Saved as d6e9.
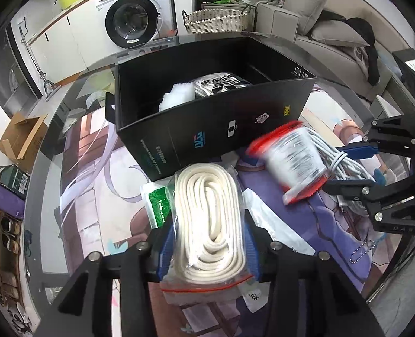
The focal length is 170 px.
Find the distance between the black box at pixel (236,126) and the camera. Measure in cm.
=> 13.3 centimetres
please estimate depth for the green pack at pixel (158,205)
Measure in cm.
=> 13.7 centimetres
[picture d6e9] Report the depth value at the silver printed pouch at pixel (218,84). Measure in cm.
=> 17.1 centimetres
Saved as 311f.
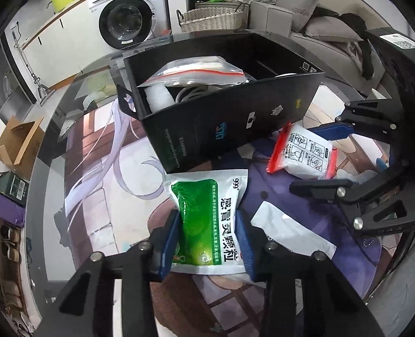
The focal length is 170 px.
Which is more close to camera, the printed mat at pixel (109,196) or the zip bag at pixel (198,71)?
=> The zip bag
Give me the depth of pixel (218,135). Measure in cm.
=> 12.8 centimetres
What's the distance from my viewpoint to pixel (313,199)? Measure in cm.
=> 13.1 centimetres
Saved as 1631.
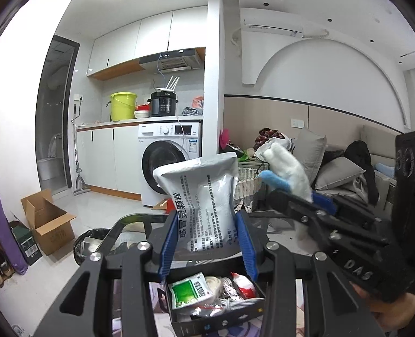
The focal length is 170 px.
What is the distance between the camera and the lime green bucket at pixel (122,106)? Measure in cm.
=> 157.0 centimetres
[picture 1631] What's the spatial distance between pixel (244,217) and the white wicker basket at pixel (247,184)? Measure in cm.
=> 112.9 centimetres
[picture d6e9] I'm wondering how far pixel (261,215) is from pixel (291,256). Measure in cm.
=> 6.2 centimetres
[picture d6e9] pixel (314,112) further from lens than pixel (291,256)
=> Yes
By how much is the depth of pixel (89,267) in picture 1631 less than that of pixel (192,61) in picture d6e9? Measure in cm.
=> 12.3 centimetres
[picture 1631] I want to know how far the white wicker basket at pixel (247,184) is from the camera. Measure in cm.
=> 119.9 centimetres
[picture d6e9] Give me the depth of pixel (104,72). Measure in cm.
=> 38.1 centimetres
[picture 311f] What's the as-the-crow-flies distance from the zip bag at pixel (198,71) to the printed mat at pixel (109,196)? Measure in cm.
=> 13.4 centimetres
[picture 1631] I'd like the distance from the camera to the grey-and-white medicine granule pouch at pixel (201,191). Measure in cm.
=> 12.6 centimetres
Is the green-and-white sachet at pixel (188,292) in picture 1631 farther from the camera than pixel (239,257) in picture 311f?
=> Yes
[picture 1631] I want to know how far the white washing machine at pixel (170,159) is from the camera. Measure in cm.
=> 146.8 centimetres
